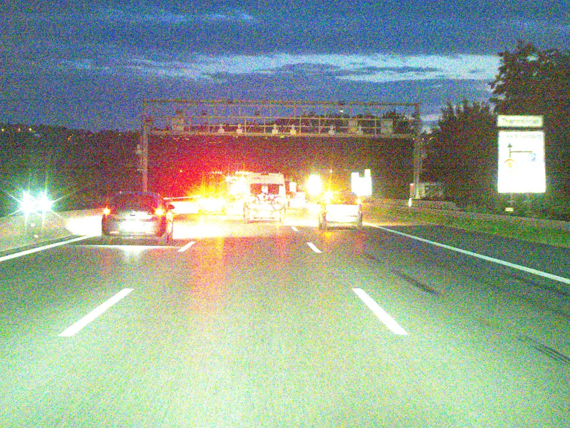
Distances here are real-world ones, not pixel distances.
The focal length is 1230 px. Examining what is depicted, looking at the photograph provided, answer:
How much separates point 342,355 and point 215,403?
2850 millimetres

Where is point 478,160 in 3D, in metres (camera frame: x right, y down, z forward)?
(12.36, -3.39, 78.61)

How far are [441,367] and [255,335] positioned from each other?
2758 millimetres

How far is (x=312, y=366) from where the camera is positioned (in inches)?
413

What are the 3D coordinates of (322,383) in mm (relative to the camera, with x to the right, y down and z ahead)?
(294, 1316, 9621)

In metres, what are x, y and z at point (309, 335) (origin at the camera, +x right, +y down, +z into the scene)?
(0.26, 1.27, 12.87)

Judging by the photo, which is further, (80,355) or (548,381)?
(80,355)

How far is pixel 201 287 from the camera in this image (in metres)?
18.8

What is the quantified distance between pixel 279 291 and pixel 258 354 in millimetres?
6870

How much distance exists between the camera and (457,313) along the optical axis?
15.3m

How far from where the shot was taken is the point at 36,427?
7.92 metres

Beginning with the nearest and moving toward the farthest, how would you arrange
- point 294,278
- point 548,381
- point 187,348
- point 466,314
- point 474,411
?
point 474,411 → point 548,381 → point 187,348 → point 466,314 → point 294,278

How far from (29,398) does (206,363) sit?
7.06 feet

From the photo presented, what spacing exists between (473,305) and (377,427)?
28.8 ft

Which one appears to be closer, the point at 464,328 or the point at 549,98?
the point at 464,328

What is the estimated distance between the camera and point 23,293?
57.4ft

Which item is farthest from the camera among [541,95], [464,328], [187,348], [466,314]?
[541,95]

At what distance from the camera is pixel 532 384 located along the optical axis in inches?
384

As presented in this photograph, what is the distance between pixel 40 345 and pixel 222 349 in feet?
5.84

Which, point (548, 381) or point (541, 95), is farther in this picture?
point (541, 95)

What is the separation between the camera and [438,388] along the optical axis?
9500 millimetres

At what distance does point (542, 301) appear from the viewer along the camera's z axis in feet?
56.4

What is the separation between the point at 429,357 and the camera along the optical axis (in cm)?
1122
